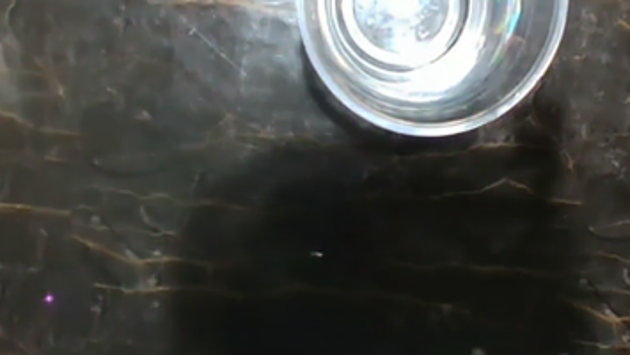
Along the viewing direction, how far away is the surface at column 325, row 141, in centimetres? Approximately 40.8 centimetres.
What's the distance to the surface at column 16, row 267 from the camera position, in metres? Approximately 0.424 metres.
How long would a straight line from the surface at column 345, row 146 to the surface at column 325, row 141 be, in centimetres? Approximately 1.0 centimetres.
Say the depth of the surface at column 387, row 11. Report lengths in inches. Approximately 15.5 inches.
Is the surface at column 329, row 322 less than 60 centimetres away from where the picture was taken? Yep.
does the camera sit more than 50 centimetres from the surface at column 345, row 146 Nope.
